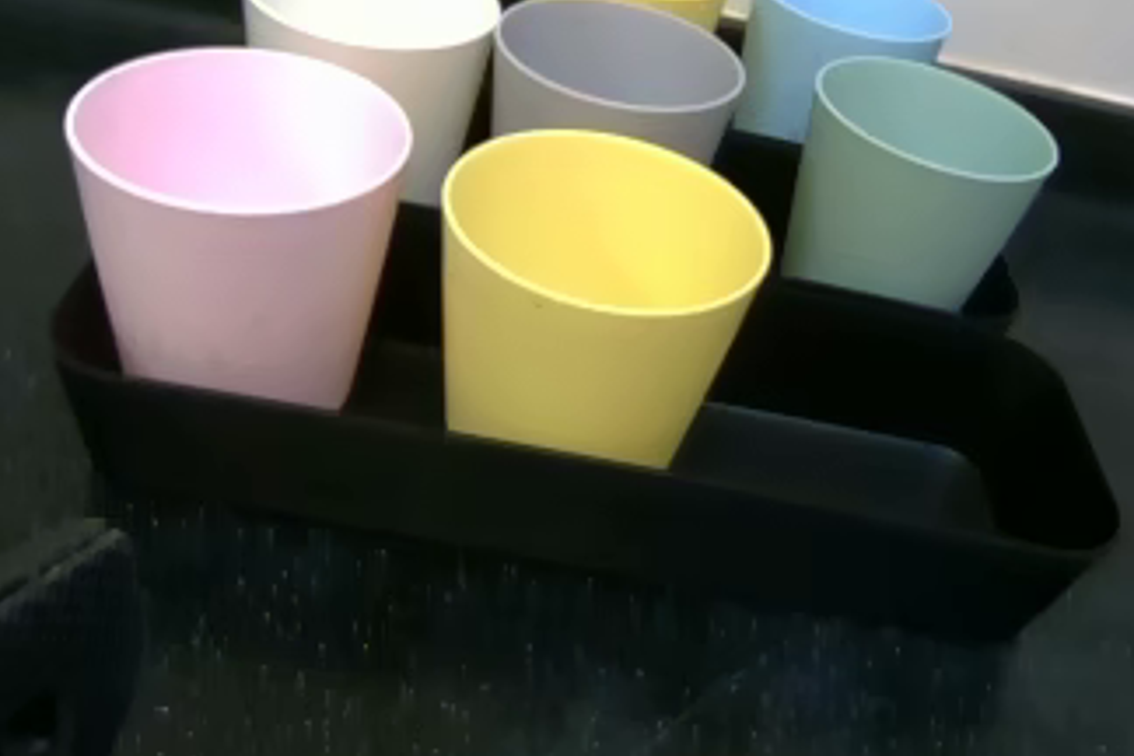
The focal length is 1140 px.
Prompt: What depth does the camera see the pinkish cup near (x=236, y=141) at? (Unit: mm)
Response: 281 mm

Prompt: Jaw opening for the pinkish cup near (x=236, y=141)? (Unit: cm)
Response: 7 cm

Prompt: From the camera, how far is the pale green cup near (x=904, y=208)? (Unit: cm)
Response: 33 cm

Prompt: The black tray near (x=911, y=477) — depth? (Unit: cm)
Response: 34 cm

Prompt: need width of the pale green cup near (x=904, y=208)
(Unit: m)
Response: 0.07 m

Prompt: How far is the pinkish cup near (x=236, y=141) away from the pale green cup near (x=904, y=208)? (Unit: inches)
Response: 7 in

